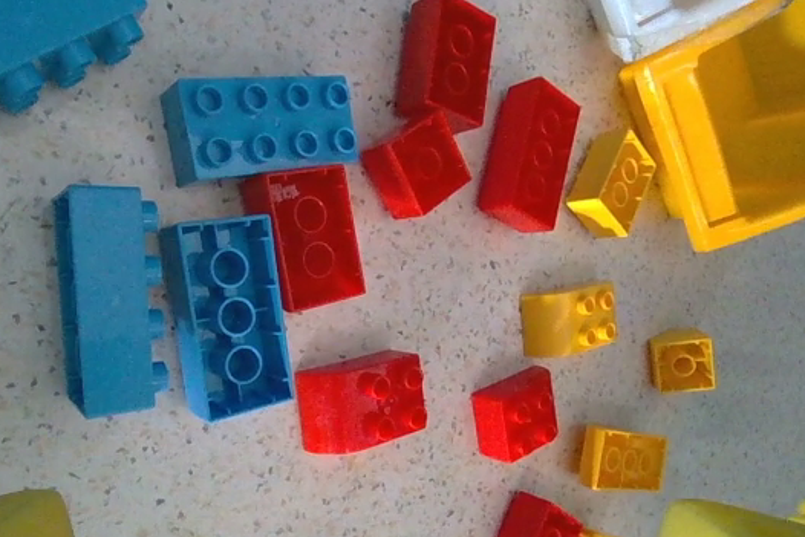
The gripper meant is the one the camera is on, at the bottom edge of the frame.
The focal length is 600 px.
Prompt: Is the long blue lego seen at 35,25 right of the gripper or left of it?
Response: left

Prompt: The blue brick seen at 239,126, left or right of the fingertips, and how much? [m] A rough figure will do.
Response: left by 0.04

Prompt: To center the red lego seen at 531,141 on the gripper's axis, what sideways and vertical motion is required? [m] A rough figure will do.
Response: right by 0.08, then up by 0.02

Prompt: how far ahead of the gripper tips is the long blue lego seen at 35,25 along its axis
[m] A rough figure will do.
Response: 0.10

